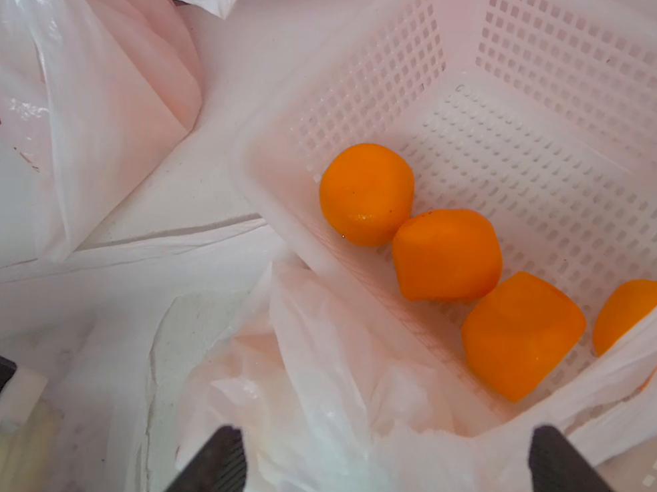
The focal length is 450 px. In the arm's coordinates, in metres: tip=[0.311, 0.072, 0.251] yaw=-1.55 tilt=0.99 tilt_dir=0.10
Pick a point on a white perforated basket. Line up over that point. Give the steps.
White perforated basket: at (597, 44)
Spot straight below the gripper: (426, 465)
Error right in the picture ≈ 0.140 m
Error up in the picture ≈ 0.255 m
Picture right, in the arm's axes = (cos(yaw), sin(yaw)) = (cos(-1.55), sin(-1.55)) = (0.021, -1.000)
Picture up, in the arm's axes = (-sin(yaw), cos(yaw)) = (1.000, 0.021)
Move = error right · picture right + error up · picture up = 0.140 · (0.021, -1.000) + 0.255 · (1.000, 0.021) = (0.258, -0.135) m
Goal = tip + move = (0.311, 0.072) + (0.258, -0.135) = (0.569, -0.063) m
Length of the move = √(0.258² + (-0.135)²) = 0.291 m
Lined up to begin with (within 0.02 m)? 0.291 ≥ 0.02, so no
